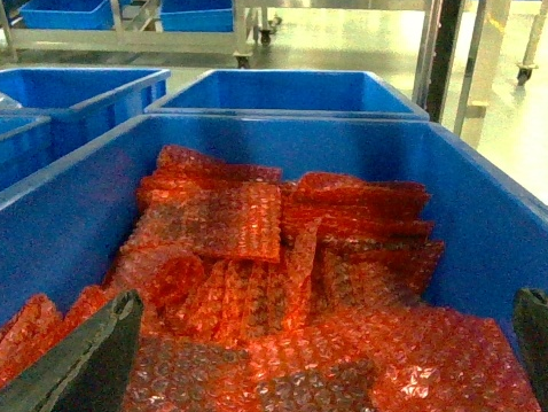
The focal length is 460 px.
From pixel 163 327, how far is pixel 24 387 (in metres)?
0.230

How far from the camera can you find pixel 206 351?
0.882 feet

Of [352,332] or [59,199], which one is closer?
[352,332]

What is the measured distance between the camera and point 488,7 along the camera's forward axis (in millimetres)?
721

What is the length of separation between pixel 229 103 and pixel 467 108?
470 millimetres

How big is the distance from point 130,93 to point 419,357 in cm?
66.6

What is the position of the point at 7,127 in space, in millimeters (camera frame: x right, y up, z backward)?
(-314, 92, -548)

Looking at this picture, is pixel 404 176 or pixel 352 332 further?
pixel 404 176

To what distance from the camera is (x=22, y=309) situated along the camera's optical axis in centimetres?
28.9

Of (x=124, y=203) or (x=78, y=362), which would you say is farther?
(x=124, y=203)

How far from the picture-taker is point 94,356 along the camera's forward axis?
79 mm

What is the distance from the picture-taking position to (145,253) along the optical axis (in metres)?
0.385

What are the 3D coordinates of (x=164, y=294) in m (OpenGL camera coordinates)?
(-0.079, -0.064, -0.333)

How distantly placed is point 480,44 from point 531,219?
576 mm

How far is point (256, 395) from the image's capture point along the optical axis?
9.66 inches

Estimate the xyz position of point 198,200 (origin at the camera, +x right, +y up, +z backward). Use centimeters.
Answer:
(-7.5, 0.6, -46.0)

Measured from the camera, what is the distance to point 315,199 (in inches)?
17.85

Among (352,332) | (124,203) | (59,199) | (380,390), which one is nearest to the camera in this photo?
(380,390)

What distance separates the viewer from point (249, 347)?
0.286 m

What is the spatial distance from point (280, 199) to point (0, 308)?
258 mm

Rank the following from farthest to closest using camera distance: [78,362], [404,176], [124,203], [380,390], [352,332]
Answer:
[404,176], [124,203], [352,332], [380,390], [78,362]

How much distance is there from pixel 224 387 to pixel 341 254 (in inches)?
8.29

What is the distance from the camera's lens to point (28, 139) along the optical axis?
496mm
